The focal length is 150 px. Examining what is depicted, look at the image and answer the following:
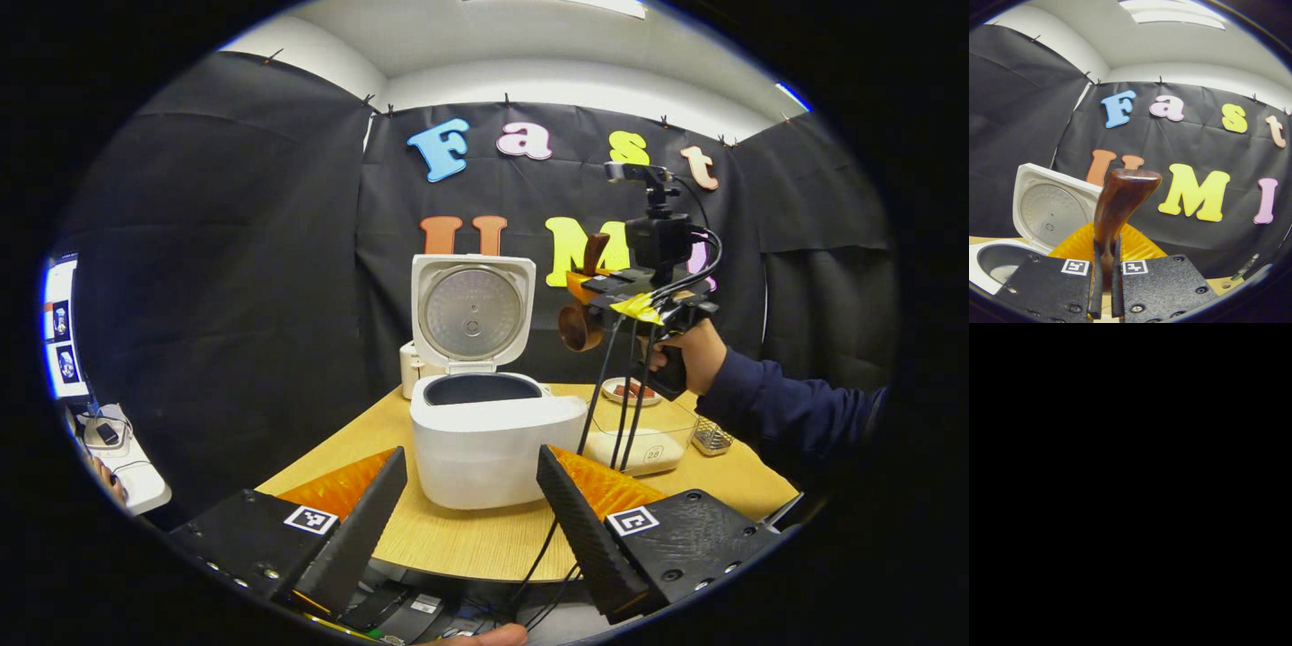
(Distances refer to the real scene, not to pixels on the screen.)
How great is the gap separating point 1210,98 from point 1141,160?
2.613 feet

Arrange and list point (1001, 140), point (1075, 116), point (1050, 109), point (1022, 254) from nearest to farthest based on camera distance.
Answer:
1. point (1022, 254)
2. point (1001, 140)
3. point (1050, 109)
4. point (1075, 116)

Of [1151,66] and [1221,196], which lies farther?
[1151,66]

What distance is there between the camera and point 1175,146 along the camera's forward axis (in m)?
0.861

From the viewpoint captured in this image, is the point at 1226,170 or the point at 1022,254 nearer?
the point at 1022,254

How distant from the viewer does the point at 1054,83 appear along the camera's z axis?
2.980 ft

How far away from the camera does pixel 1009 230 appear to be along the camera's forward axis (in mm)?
579

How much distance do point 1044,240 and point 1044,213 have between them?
0.331 ft

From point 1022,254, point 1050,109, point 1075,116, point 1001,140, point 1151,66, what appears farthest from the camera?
point 1151,66

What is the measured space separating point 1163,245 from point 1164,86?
1.290 meters

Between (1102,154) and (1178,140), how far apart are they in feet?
1.640

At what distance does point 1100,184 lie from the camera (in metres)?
0.846

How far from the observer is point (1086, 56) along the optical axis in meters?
1.695

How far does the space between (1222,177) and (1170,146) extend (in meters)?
0.390

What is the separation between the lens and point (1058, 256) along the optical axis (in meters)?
0.070

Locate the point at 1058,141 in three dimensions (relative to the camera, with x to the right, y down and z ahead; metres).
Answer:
(-0.545, -0.175, 1.005)

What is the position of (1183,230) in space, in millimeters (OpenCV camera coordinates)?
(281, 387, 619)

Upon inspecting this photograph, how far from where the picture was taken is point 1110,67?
2277 mm

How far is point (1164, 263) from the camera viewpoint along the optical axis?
6.5 centimetres

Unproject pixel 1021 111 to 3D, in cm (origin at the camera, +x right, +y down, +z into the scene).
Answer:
(-74.7, -41.5, 74.4)

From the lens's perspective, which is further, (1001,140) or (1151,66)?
(1151,66)

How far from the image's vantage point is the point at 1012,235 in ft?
1.904

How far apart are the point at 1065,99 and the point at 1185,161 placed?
1.085 m
